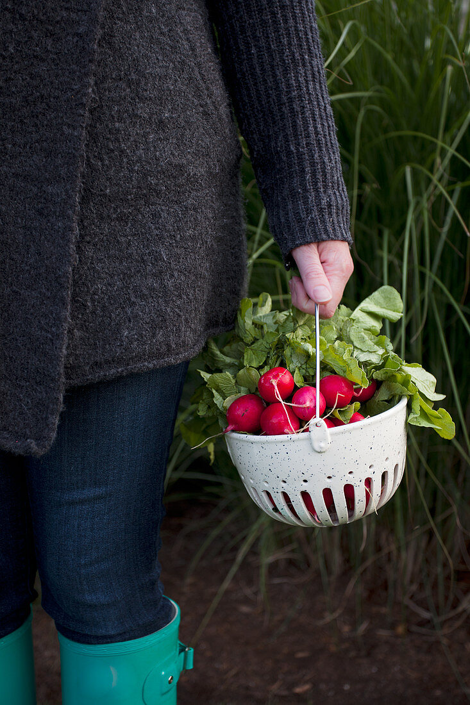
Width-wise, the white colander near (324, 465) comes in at 18.5 centimetres.
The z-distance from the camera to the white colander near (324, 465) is 99.2 centimetres.
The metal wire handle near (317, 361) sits 100.4 centimetres from the camera.
